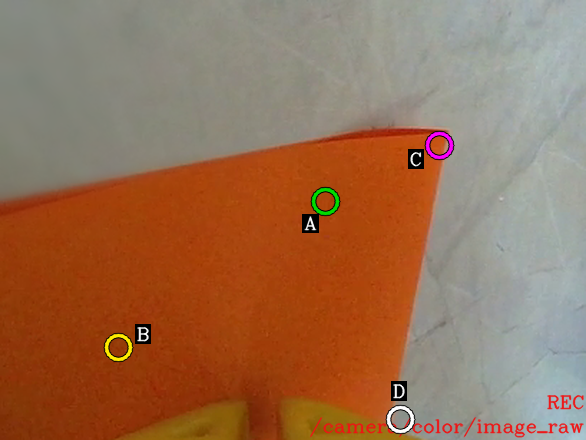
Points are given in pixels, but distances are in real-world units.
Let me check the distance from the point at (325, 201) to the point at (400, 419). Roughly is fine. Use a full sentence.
The actual distance between the point at (325, 201) and the point at (400, 419) is close to 3 in.
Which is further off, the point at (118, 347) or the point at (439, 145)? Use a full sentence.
Out of the point at (118, 347) and the point at (439, 145), the one further from the camera is the point at (439, 145).
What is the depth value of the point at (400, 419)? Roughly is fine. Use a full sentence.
The point at (400, 419) has a depth from the camera of 5 in.
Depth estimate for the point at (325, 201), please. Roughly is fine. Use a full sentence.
From where the picture was taken, the point at (325, 201) is about 3 in away.
